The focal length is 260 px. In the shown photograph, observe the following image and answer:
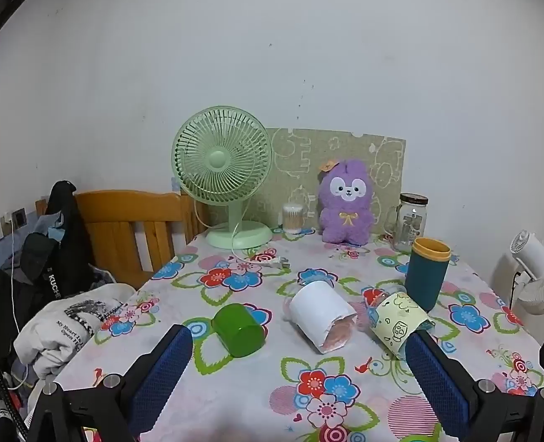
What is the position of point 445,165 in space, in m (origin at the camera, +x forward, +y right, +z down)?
(0.621, 0.503, -0.182)

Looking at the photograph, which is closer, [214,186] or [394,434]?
[394,434]

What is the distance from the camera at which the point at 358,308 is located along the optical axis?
0.367 m

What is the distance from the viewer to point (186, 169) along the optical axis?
1.736ft

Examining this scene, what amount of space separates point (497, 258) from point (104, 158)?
1474 millimetres

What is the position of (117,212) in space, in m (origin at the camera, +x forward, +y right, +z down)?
(0.791, -0.547, -0.046)

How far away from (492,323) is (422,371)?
1.260ft

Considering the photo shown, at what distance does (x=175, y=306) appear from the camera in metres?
0.382

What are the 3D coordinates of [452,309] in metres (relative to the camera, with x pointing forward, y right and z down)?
(0.338, 0.306, 0.144)

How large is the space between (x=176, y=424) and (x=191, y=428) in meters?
0.016

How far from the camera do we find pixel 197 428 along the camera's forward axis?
0.179 metres

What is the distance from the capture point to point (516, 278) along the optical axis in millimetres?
509

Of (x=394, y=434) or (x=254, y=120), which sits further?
(x=254, y=120)

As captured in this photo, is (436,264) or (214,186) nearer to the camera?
(436,264)

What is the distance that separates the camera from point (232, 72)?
65.1 centimetres

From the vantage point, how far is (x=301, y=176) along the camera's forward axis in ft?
2.328

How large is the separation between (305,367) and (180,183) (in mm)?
458

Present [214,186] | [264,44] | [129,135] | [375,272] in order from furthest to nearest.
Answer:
[129,135]
[264,44]
[214,186]
[375,272]

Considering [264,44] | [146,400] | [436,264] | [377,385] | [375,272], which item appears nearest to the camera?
[146,400]

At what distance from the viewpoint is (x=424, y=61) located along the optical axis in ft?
1.794

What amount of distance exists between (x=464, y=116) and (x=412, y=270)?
0.579m

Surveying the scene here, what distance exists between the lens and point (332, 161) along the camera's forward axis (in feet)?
2.180

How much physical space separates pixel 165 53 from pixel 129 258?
726 millimetres
